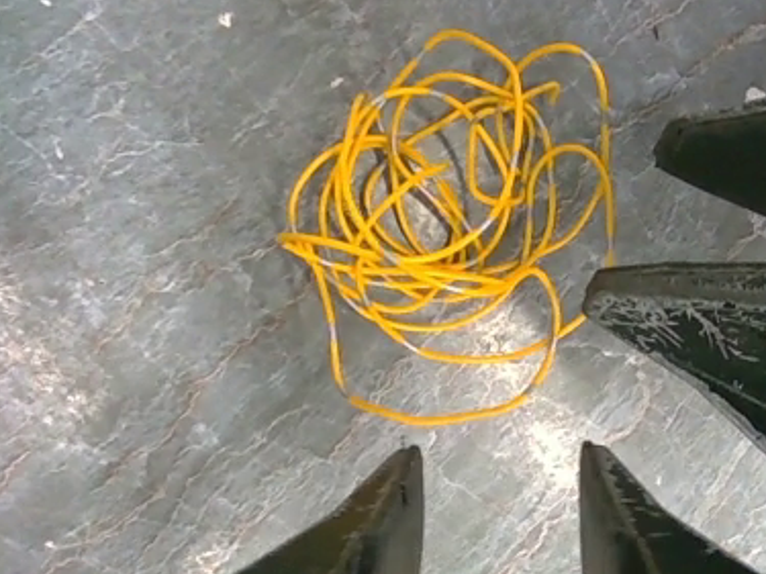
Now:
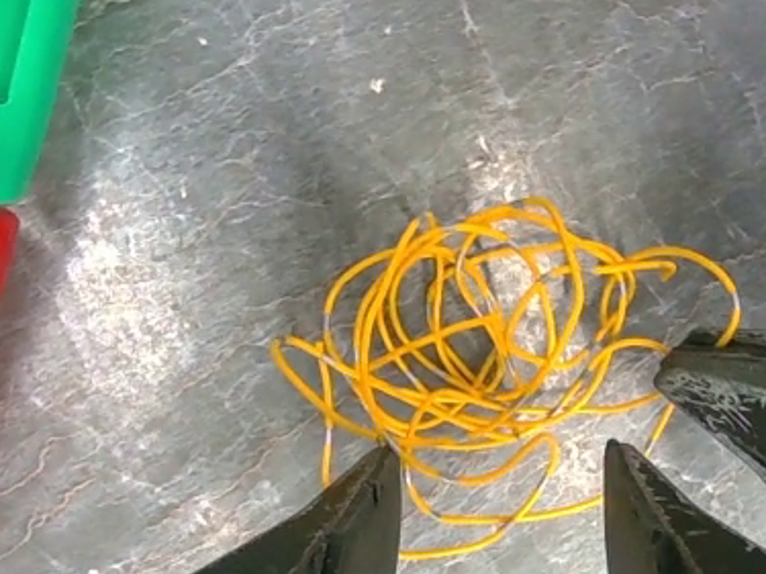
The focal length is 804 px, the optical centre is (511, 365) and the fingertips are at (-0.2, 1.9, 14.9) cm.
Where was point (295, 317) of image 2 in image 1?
[194, 258]
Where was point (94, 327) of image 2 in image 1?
out of view
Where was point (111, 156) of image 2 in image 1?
out of view
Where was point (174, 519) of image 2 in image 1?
[119, 477]
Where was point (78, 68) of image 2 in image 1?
out of view
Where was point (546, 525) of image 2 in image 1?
[483, 423]
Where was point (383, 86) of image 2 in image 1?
[231, 20]
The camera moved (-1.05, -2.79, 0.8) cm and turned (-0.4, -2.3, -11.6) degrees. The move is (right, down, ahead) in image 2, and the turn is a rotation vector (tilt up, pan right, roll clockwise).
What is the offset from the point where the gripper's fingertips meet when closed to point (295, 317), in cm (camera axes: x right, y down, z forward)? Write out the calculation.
In image 1: (194, 258)
Lens distortion: small
With the camera's turn undone = (194, 258) rotated by (0.4, 2.3, 11.6) degrees = (258, 196)
Shift in y = 196 − 317 = -121 px
Pixels from centre = 196 − 365 = -169 px
Depth = (focal length × move down − pixels from centre × move ahead) / shift = (804 × (-2.79) − (-169) × 0.8) / (-121) = (-2243.16 − (-135.2)) / (-121) = -2107.96 / (-121) = 17.4 cm
Right of the camera = (x − centre x) × depth / focal length = (295 − 511) × 17.4 / 804 = -4.7 cm
Down from the camera = (y − centre y) × depth / focal length = (317 − 365) × 17.4 / 804 = -1.0 cm
From the fingertips = (right, down, depth) − fingertips = (-4.7, -1.0, 17.4) − (-0.2, 1.9, 14.9) = (-4.5, -2.9, 2.5) cm
If I closed now, would that point be between the fingertips? no
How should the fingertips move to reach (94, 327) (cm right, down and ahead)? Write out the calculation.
In image 1: out of view, so can't triangulate
Estimated depth ≈ 16.2 cm
Right of the camera = (x − centre x) × depth / focal length = (94 − 511) × 16.2 / 804 = -8.4 cm
Down from the camera = (y − centre y) × depth / focal length = (327 − 365) × 16.2 / 804 = -0.8 cm
From the fingertips = (right, down, depth) − fingertips = (-8.4, -0.8, 16.2) − (-0.2, 1.9, 14.9) = (-8.2, -2.7, 1.3) cm
If I closed now, would that point be between the fingertips? no
